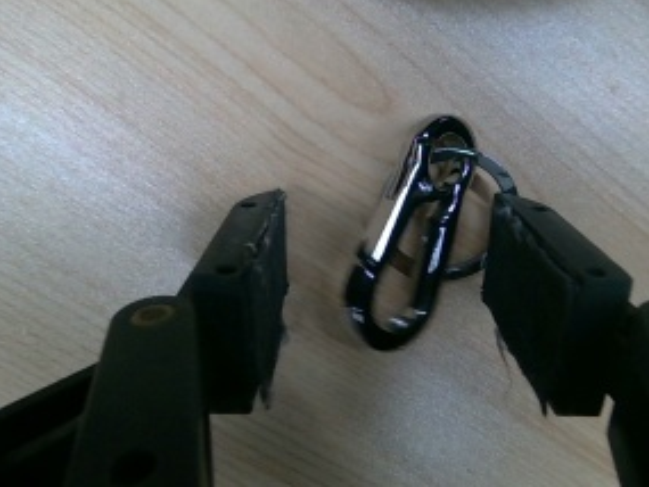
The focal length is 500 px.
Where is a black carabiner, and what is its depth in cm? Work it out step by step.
Pixel: (413, 190)
Endpoints: (368, 343), (462, 123)
Apparent size = √((462 − 368)² + (343 − 123)²) = 239 px
Physical size ≈ 5.2 cm
Distance from the camera = focal length × physical size ÷ apparent size = 500 × 5.2 ÷ 239 = 10.9 cm
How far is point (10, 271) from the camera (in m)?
0.10
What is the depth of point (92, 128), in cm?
10.1
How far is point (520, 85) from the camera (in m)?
0.11
